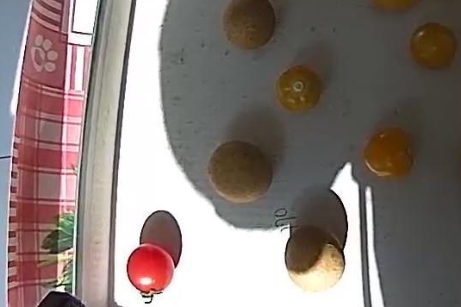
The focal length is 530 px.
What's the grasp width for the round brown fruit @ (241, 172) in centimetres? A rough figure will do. 3 cm
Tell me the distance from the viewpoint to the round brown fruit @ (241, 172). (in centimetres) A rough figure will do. 22 cm
